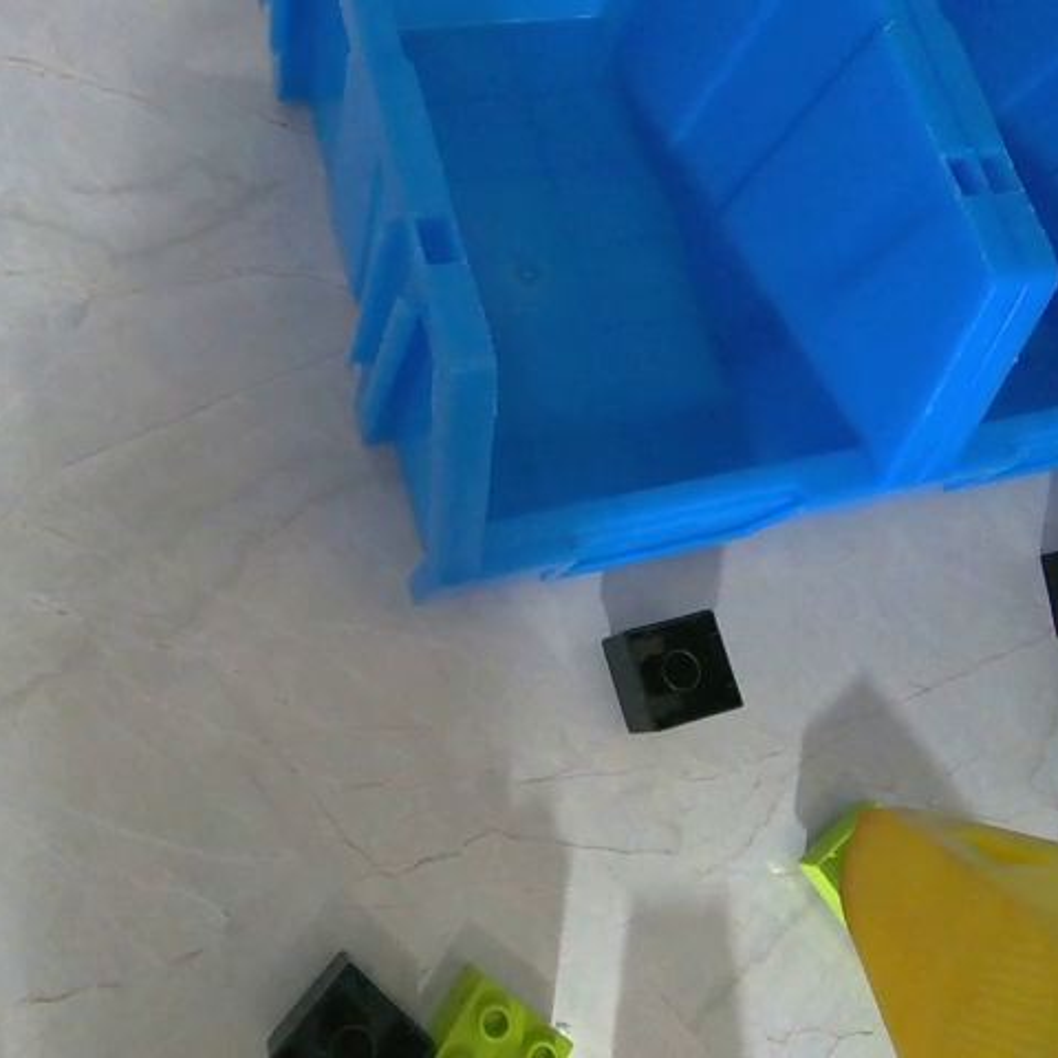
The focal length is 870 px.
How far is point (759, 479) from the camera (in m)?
0.25
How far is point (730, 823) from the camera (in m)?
0.28
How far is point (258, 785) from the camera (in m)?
0.26
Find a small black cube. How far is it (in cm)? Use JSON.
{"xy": [671, 671], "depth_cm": 26.9}
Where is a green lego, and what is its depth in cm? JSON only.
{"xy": [481, 1023], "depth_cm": 23.3}
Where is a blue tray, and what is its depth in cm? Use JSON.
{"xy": [702, 265], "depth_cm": 31.8}
